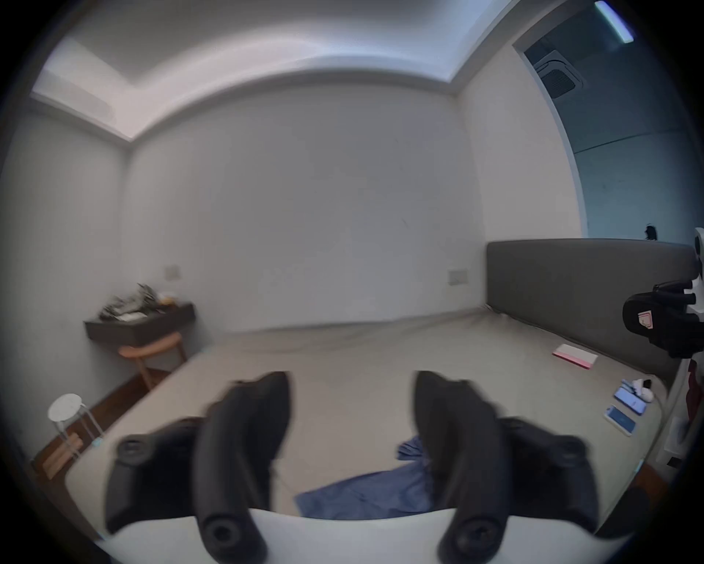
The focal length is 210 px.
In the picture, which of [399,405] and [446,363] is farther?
[446,363]

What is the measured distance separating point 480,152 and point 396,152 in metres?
0.703

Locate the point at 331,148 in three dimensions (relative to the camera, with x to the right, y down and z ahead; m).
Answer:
(-0.144, -0.924, 1.242)

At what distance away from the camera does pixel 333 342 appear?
1116 millimetres

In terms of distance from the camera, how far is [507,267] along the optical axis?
114.4cm

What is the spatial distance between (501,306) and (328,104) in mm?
1947

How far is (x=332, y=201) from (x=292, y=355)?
966mm

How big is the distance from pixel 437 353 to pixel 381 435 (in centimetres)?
52.7

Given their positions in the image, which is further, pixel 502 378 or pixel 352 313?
pixel 352 313

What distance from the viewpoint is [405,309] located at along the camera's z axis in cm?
142.4

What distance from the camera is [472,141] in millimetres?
1266

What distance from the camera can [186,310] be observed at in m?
1.197

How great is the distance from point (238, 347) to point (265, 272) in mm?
518

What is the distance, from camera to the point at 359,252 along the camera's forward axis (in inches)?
53.20

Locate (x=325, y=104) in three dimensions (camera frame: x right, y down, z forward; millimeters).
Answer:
(-201, -1337, 1179)

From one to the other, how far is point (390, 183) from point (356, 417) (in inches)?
53.03

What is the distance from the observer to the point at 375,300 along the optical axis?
4.591 ft

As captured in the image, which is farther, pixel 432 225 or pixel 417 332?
pixel 432 225

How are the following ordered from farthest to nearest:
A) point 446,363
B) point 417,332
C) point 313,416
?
point 417,332 > point 446,363 > point 313,416

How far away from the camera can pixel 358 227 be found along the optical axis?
1329 mm

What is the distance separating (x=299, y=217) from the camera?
50.81 inches

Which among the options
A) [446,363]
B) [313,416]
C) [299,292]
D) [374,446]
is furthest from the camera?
[299,292]

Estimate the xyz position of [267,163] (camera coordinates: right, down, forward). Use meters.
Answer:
(-0.590, -0.828, 1.217)
